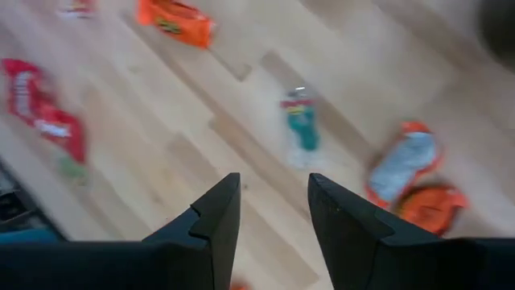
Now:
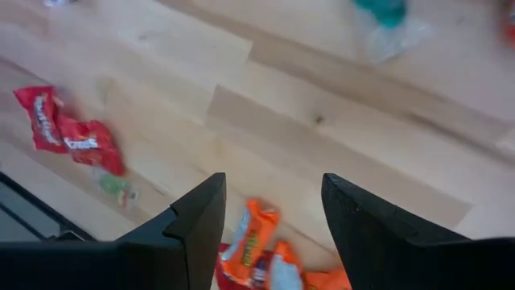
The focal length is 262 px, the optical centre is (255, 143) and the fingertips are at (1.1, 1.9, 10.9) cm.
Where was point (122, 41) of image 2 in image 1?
[113, 64]
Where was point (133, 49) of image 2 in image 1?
[120, 74]
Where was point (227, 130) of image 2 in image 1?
[179, 168]
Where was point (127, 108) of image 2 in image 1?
[102, 116]
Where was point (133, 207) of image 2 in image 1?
[83, 191]
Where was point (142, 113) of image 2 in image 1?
[113, 125]
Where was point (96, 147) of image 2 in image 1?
[67, 136]
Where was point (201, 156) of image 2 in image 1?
[155, 180]
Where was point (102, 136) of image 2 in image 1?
[74, 129]
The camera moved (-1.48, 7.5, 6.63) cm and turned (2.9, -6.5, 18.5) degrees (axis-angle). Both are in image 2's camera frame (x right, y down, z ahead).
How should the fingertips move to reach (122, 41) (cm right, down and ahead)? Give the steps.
Match in image 1: (113, 64)
Lens distortion: small
Corrected for the turn = (113, 64) rotated by (-2.9, 6.5, -18.5) degrees = (136, 123)
Disparity in y = 123 - 41 = 82 px
Pixels from centre = 123 - 143 = -20 px
Depth = (focal length · move down - pixels from centre · move ahead) / disparity = (262 · 7.5 - (-20) · 6.63) / 82 = (1965 - (-132.6)) / 82 = 2097.6 / 82 = 25.6 cm
Right of the camera ≈ -13.2 cm
Down from the camera ≈ -10.0 cm
Offset = (right, down, depth) - fingertips = (-13.2, -10.0, 25.6) - (1.1, 1.9, 10.9) = (-14.3, -11.9, 14.7) cm
Between the fingers? no
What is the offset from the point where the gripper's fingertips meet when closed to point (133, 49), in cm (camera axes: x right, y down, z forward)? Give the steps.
Match in image 1: (120, 74)
Lens distortion: small
Corrected for the turn = (120, 74) rotated by (-2.9, 6.5, -18.5) degrees = (144, 130)
Disparity in y = 130 - 49 = 81 px
Pixels from centre = 130 - 143 = -13 px
Depth = (focal length · move down - pixels from centre · move ahead) / disparity = (262 · 7.5 - (-13) · 6.63) / 81 = (1965 - (-86.19)) / 81 = 2051.19 / 81 = 25.3 cm
Right of the camera ≈ -12.0 cm
Down from the camera ≈ -9.1 cm
Offset = (right, down, depth) - fingertips = (-12.0, -9.1, 25.3) - (1.1, 1.9, 10.9) = (-13.1, -11.0, 14.4) cm
Between the fingers? no
